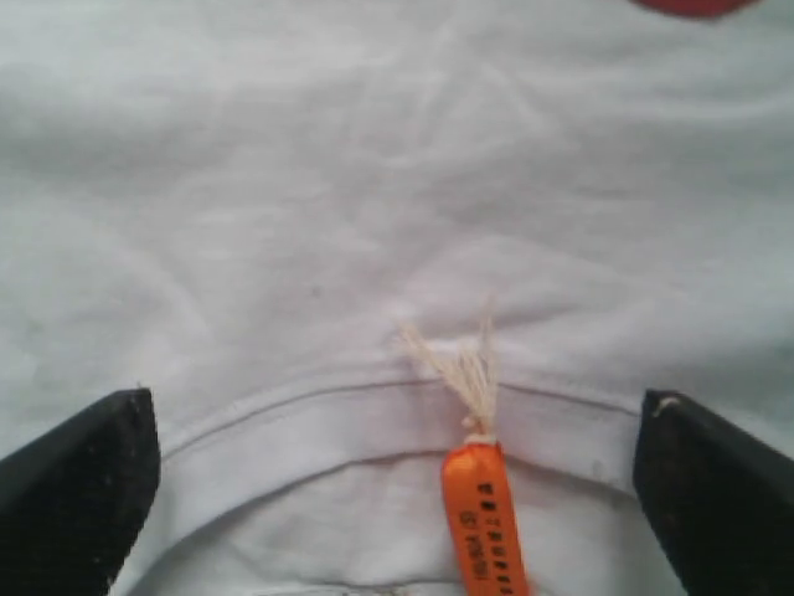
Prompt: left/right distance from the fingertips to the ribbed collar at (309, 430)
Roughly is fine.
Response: 2 centimetres to the left.

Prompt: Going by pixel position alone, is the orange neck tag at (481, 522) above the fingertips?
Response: No.

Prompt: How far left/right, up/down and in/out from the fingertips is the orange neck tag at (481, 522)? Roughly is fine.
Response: 2 centimetres to the right, 2 centimetres down, 0 centimetres back.

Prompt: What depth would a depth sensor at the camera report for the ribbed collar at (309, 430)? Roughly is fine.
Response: 14 centimetres.

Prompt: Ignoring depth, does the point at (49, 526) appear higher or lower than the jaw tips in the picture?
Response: Lower.

